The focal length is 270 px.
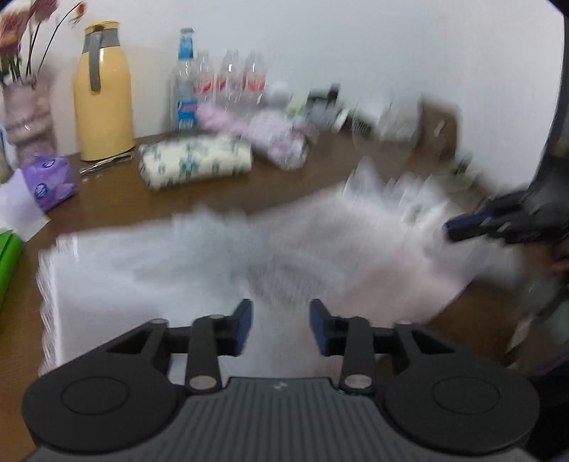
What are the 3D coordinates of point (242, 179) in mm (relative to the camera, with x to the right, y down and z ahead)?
(-64, -101, 421)

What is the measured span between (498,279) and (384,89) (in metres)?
0.884

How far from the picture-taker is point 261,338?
0.631 ft

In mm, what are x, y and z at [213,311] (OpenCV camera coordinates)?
(-53, 53, 195)

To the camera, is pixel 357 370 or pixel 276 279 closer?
pixel 357 370

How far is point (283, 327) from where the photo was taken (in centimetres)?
20.4

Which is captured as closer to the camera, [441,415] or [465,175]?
[441,415]

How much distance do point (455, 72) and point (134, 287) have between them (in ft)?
5.119

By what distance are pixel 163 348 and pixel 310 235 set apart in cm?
24.2

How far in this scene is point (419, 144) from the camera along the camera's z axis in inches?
33.13

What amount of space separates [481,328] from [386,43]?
3.312 ft

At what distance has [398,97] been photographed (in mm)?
920

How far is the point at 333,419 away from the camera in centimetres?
4.6

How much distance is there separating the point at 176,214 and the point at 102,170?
253 mm

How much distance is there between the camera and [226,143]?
434 mm

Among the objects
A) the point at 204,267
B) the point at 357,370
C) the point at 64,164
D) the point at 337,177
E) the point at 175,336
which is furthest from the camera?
the point at 337,177

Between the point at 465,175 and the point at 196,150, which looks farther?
the point at 465,175

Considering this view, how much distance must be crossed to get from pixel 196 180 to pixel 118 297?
27.9 cm

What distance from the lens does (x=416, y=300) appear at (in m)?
0.243

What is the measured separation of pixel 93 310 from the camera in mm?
151

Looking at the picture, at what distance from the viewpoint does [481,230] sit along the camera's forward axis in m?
0.219

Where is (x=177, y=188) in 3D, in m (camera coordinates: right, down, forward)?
(-0.158, -0.082, 0.380)

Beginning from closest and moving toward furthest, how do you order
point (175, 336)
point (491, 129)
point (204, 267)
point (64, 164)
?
point (175, 336)
point (204, 267)
point (64, 164)
point (491, 129)
